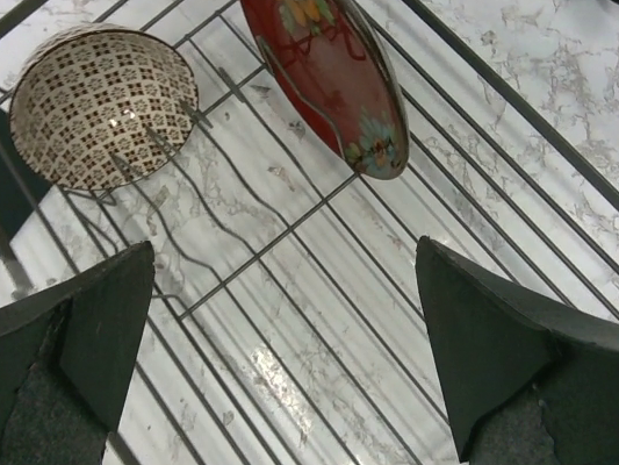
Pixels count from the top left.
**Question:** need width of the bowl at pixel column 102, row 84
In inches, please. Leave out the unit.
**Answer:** 4.4

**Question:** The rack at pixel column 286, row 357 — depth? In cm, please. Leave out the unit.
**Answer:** 32.1

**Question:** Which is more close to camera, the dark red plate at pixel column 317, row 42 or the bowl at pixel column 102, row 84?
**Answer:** dark red plate

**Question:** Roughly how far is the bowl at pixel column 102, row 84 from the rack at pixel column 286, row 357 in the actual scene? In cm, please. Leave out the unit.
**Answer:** 22.5

